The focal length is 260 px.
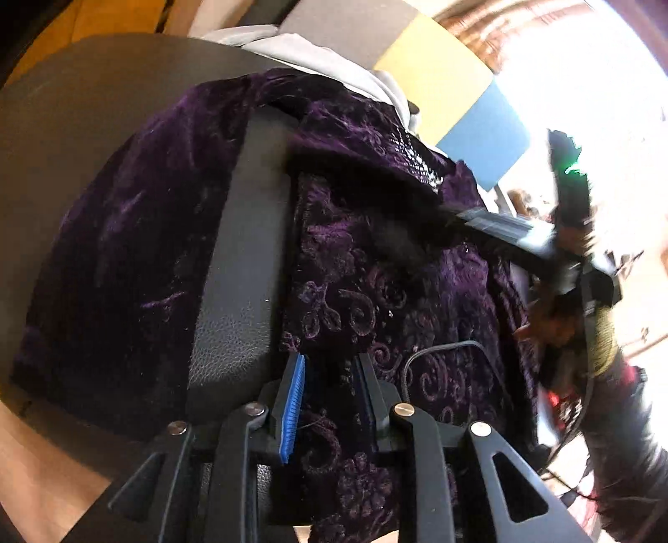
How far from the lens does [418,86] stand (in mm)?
695

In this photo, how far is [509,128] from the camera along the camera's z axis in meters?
0.761

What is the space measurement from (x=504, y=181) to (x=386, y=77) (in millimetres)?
768

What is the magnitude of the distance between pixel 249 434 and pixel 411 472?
0.163 ft

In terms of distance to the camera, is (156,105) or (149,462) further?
(156,105)

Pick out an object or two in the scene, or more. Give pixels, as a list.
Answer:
- dark purple velvet garment (375, 272)
- thin black cable (448, 346)
- dark round table (83, 105)

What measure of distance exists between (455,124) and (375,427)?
1128mm

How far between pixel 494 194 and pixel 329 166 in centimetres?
124.0

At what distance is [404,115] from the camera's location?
67.9 cm

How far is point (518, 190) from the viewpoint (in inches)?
49.40

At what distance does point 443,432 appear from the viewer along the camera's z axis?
0.071m

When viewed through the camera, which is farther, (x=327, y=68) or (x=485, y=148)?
(x=485, y=148)

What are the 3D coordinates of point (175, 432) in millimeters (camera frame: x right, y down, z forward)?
(-50, 47, 66)

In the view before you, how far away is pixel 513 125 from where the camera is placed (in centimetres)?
74.7

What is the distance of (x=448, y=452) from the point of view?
0.064 meters

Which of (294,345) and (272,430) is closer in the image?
(272,430)

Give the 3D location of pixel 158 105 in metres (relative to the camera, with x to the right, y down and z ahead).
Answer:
(-0.173, -0.190, 0.172)

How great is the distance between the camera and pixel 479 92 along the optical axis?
0.667 metres
